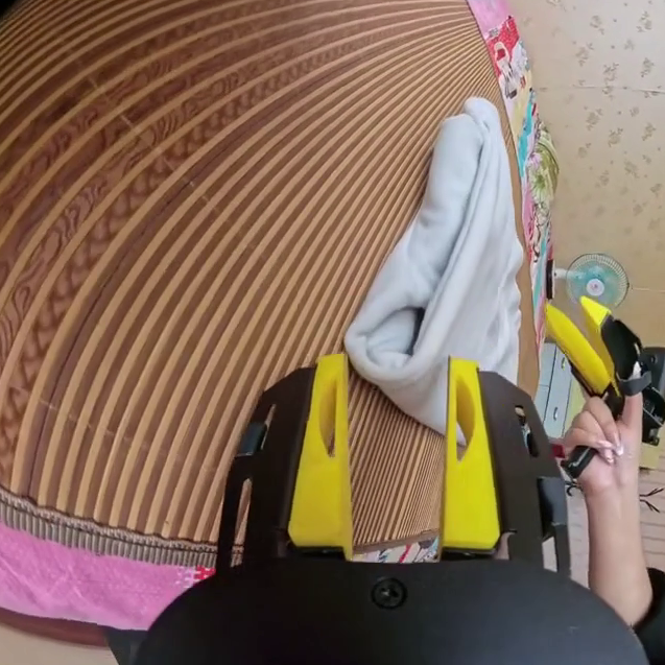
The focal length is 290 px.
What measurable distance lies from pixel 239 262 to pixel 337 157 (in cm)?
9.9

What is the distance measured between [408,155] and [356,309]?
0.155m

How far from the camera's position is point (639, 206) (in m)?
0.901

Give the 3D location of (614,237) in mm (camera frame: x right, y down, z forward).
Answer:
(1585, -628, 1140)

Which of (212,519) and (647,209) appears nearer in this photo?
(212,519)

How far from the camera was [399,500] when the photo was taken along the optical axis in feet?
0.778

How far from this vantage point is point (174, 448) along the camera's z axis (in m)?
0.111

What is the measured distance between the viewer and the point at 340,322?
183mm

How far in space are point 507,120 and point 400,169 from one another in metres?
0.570

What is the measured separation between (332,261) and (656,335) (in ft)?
9.289

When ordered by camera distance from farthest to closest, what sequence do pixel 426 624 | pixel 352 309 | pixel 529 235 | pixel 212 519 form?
1. pixel 529 235
2. pixel 352 309
3. pixel 212 519
4. pixel 426 624

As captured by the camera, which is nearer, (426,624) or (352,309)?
(426,624)

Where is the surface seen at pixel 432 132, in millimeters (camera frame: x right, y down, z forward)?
(92, -213, 258)

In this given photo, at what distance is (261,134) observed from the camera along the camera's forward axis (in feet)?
0.437

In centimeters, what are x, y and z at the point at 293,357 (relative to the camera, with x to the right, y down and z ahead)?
(-2.1, 1.3, 15.8)

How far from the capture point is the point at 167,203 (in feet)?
0.351

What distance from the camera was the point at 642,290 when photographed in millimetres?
1237

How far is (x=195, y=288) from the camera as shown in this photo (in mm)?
119

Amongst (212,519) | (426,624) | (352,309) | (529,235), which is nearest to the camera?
(426,624)

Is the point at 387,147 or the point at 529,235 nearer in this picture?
the point at 387,147

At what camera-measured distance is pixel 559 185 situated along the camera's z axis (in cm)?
114.2

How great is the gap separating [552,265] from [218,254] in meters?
1.865

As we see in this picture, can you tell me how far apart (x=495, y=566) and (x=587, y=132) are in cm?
167.6
